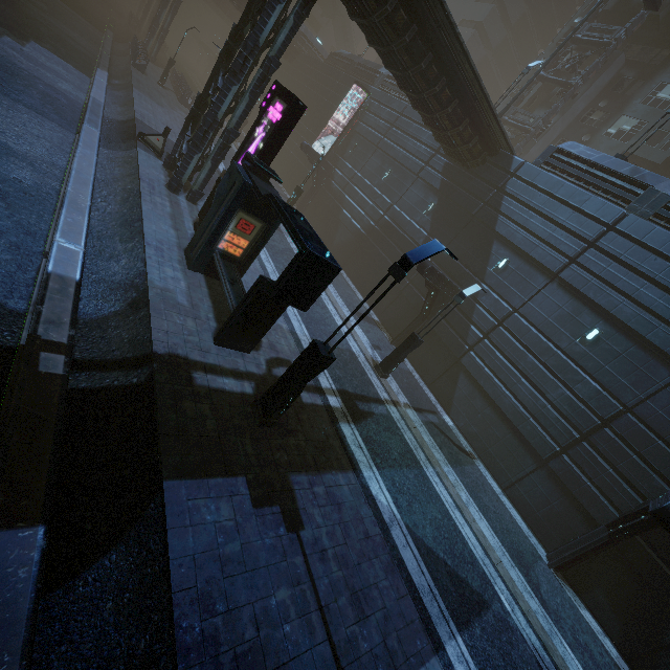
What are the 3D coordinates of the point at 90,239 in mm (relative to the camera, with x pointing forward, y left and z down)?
(10367, 7565, -2964)

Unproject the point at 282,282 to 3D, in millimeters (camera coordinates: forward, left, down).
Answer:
(7578, 1196, -1196)

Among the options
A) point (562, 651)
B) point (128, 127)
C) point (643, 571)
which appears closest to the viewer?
point (562, 651)

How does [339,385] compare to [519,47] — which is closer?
[339,385]

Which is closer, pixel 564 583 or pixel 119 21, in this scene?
pixel 564 583

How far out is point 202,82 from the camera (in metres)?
59.7

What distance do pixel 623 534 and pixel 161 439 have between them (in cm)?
1519

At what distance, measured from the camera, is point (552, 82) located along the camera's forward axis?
1214 inches

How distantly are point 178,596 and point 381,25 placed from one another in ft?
61.6

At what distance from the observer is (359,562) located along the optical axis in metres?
7.01

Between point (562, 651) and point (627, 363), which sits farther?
point (627, 363)

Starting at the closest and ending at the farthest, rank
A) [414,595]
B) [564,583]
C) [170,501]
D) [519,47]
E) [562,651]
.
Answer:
[170,501], [414,595], [562,651], [564,583], [519,47]

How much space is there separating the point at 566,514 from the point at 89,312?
58.8 ft

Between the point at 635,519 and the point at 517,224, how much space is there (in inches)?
534

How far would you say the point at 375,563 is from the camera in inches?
286

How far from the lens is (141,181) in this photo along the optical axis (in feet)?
43.7

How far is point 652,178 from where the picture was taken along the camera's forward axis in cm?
1479

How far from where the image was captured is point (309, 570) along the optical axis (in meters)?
6.14

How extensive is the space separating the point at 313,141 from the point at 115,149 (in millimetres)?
22090

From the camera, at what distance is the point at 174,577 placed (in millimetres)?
4711

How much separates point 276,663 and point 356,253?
77.1ft

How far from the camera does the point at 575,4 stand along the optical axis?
44.4m

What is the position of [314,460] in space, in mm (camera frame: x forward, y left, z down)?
(8352, 509, 3119)
